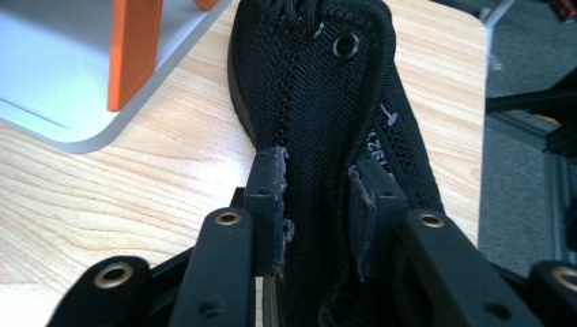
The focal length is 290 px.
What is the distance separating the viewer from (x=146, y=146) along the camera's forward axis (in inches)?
7.06

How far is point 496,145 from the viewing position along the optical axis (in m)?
1.030

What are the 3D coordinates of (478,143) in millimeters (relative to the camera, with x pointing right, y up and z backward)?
(138, 14, -208)

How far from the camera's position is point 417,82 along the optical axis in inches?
9.00

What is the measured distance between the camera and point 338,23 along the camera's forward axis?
0.092 metres

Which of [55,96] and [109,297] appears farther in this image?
[55,96]

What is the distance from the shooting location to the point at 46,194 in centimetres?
16.0

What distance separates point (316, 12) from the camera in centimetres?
9.4

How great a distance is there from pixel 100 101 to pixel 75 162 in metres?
0.040

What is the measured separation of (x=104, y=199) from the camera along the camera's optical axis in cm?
16.2

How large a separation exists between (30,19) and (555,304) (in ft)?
0.990

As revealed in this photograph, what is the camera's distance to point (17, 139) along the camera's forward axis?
17.3 cm

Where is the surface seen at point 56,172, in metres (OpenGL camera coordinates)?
(-0.131, -0.005, -0.166)

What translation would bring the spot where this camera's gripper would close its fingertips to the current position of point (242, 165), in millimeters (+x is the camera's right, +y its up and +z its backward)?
(-35, 2, -70)

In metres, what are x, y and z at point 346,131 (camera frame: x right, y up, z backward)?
(0.020, 0.010, -0.095)

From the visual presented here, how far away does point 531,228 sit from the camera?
898mm

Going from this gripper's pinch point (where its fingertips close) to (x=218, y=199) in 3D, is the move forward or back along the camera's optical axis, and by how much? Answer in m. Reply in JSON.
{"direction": "forward", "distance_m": 0.059}

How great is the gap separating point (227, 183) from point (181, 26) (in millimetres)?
125

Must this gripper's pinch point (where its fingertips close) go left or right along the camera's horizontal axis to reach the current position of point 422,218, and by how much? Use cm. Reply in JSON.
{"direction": "right", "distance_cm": 2.4}

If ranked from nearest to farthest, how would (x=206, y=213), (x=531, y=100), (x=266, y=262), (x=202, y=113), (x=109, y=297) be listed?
1. (x=109, y=297)
2. (x=266, y=262)
3. (x=206, y=213)
4. (x=202, y=113)
5. (x=531, y=100)

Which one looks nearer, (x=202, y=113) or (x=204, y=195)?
(x=204, y=195)

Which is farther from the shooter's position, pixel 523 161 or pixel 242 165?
pixel 523 161

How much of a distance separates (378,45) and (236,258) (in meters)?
0.073

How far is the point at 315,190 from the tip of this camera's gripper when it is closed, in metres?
0.012

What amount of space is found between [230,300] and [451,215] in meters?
0.173

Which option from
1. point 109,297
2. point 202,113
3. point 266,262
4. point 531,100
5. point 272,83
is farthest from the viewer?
point 531,100

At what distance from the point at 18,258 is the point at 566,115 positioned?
1.470 meters
